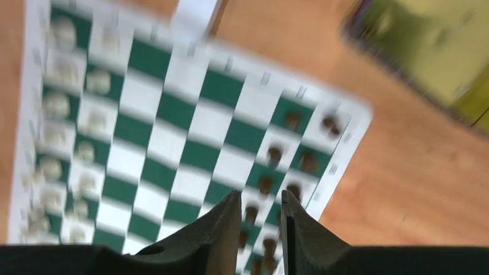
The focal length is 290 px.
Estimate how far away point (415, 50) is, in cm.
26.9
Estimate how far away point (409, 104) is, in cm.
28.8
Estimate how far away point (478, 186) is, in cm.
32.1
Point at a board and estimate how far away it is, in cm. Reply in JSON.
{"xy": [166, 121], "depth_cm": 29.3}
